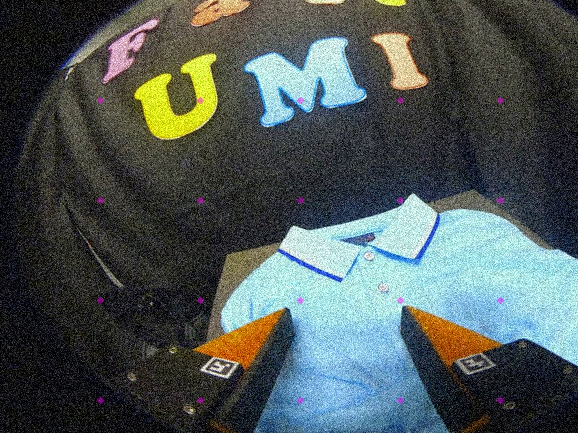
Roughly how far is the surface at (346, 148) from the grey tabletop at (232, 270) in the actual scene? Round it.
approx. 25 inches
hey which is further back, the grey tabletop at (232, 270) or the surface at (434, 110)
the surface at (434, 110)
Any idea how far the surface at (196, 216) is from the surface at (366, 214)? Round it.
approx. 25 inches
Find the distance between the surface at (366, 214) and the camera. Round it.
approx. 33 inches
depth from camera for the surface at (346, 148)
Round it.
approx. 29 inches
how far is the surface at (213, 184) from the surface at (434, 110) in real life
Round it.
approx. 35 inches
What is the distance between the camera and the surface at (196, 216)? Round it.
approx. 31 inches
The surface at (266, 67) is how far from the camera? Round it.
approx. 25 inches
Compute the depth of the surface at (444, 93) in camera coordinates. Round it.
approx. 25 inches
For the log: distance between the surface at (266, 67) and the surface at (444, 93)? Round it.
approx. 27 inches
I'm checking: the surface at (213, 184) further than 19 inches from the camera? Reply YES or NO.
YES
